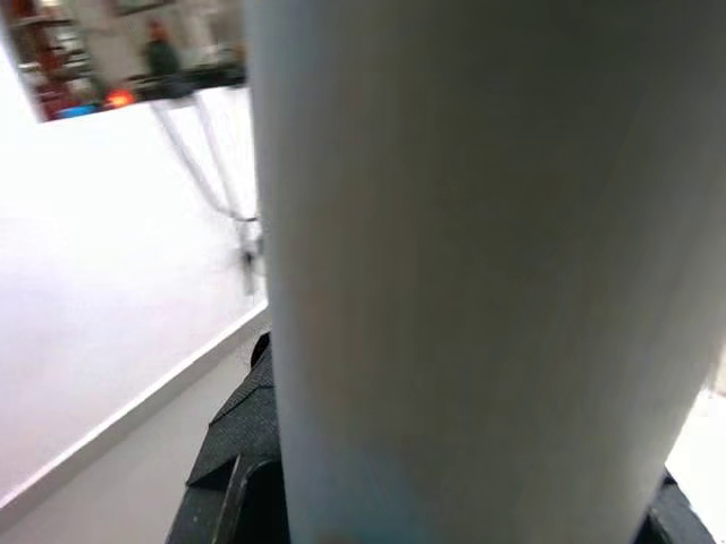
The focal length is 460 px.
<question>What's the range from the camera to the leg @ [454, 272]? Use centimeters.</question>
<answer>Maybe 4.5 cm.</answer>
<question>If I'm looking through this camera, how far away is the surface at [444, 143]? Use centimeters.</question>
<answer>The surface at [444, 143] sits about 4.1 cm away.</answer>
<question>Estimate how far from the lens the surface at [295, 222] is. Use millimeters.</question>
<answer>Maybe 50 mm.</answer>
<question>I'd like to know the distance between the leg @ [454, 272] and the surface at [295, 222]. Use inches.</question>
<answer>0.7 in</answer>
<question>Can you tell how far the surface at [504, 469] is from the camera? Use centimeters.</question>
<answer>The depth is 5.4 cm.</answer>
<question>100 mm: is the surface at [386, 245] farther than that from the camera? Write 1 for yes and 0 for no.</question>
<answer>0</answer>
